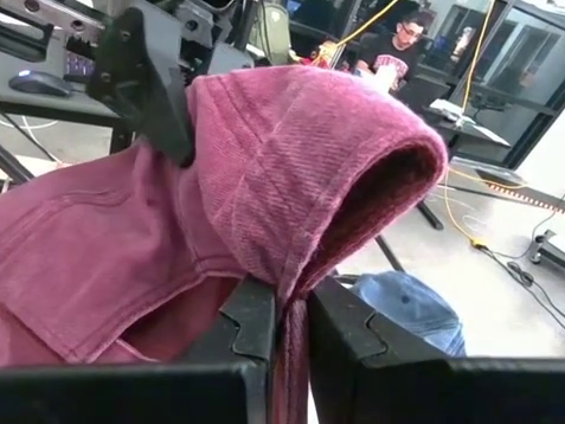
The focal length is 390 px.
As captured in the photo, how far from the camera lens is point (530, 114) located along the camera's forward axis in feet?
15.604

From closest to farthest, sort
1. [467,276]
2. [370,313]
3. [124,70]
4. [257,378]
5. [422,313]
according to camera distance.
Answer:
[257,378] → [370,313] → [124,70] → [422,313] → [467,276]

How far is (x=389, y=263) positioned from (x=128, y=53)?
256.4cm

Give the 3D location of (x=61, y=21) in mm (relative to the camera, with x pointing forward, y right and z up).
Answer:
(182, -110, 94)

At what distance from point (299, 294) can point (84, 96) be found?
1021 millimetres

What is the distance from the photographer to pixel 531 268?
3.180m

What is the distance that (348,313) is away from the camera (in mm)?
75

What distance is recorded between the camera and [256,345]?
0.062 metres

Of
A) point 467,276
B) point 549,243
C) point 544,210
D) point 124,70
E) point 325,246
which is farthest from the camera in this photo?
point 544,210

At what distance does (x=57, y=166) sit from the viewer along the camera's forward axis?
0.765 meters

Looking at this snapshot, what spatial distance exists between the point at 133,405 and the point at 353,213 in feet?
0.246

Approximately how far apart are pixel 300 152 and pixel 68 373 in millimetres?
70

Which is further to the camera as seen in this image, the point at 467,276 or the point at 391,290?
the point at 467,276

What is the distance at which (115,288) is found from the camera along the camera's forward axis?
131 millimetres

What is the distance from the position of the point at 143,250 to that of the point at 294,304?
2.81 inches

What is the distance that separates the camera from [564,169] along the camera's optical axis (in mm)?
4696

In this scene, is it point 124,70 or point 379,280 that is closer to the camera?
point 124,70

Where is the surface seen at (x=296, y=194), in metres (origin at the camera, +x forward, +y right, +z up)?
(0.090, 0.003, 0.004)

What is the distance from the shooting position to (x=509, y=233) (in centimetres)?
359.6

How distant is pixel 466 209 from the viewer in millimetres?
3754

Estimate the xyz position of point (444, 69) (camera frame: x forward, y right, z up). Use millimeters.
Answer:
(4068, 1656, 1466)

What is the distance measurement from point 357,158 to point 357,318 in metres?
0.033

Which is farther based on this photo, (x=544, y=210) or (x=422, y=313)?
(x=544, y=210)
